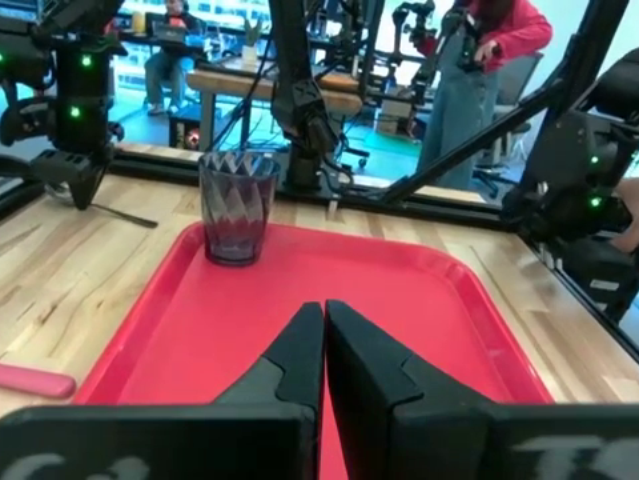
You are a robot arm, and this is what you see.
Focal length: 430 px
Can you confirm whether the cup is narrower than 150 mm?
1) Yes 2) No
1) Yes

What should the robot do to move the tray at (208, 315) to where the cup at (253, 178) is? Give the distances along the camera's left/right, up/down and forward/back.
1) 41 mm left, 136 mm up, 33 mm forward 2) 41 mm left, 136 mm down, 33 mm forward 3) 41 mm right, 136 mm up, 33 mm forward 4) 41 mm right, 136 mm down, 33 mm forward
3) 41 mm right, 136 mm up, 33 mm forward

